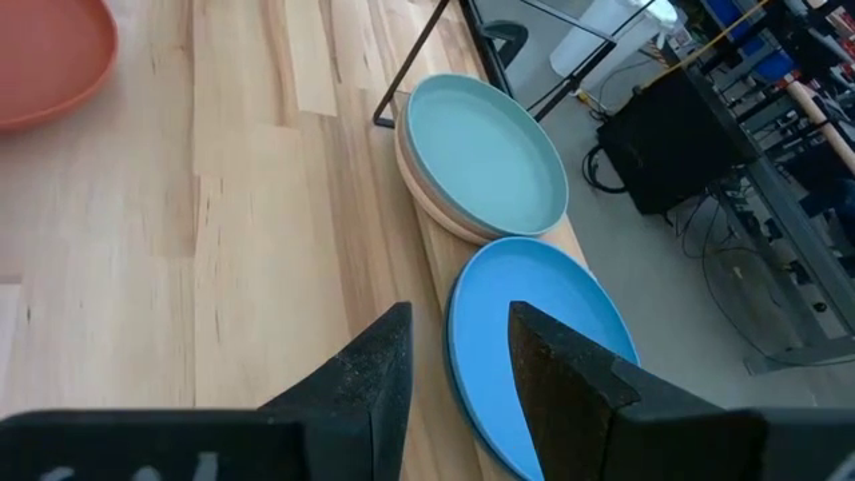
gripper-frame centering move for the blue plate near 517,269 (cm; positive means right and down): [7.1, 10.1]
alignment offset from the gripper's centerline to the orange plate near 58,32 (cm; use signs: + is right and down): [-29.7, -9.2]
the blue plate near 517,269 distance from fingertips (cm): 28.5
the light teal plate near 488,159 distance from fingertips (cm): 37.5
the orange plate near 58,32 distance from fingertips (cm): 41.6
